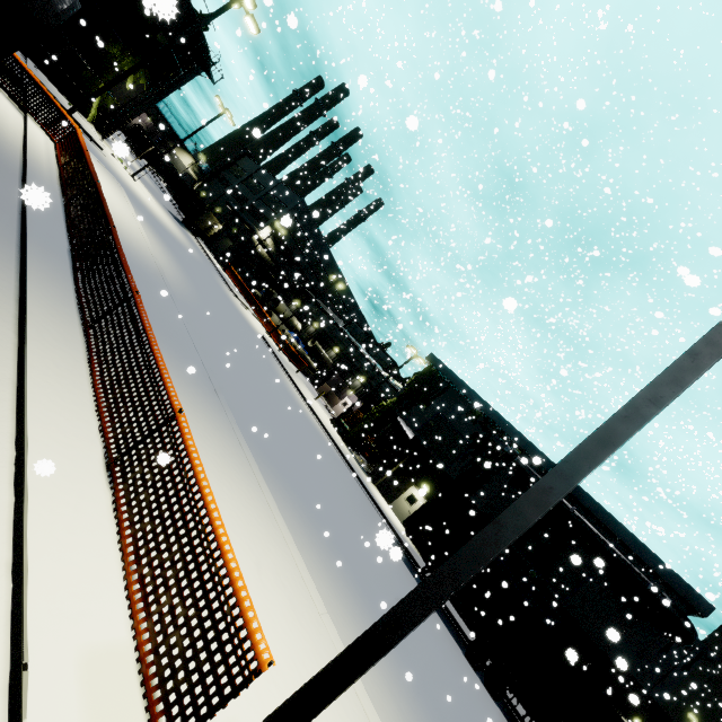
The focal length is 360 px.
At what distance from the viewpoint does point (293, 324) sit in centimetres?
4816

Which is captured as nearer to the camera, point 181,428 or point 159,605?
point 159,605

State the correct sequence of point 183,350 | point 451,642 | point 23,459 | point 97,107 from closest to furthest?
point 23,459 < point 183,350 < point 451,642 < point 97,107

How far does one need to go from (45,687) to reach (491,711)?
16.7 meters

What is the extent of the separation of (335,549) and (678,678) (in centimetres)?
5131

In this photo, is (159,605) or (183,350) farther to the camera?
(183,350)

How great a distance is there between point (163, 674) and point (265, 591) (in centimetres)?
266

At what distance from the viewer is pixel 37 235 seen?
7.23m

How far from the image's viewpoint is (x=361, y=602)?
9.52 metres

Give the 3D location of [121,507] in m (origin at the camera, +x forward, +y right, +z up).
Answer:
(4.07, -2.70, -1.65)

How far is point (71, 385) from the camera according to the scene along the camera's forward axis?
4941mm

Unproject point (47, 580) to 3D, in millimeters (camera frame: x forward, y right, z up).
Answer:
(2963, -2569, -1801)

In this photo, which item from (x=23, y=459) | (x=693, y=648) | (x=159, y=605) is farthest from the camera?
(x=693, y=648)

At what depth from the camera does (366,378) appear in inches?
1738

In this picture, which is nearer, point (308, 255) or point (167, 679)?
point (167, 679)

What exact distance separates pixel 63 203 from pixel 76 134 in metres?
5.86

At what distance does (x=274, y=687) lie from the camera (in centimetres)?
434

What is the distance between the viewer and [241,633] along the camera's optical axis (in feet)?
14.8

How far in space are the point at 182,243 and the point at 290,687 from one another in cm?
3309

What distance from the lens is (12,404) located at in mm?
4082

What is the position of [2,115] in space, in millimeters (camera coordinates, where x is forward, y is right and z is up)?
(11266, -11178, 7657)

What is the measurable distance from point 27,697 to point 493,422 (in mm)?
27312

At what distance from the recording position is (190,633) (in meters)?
3.16
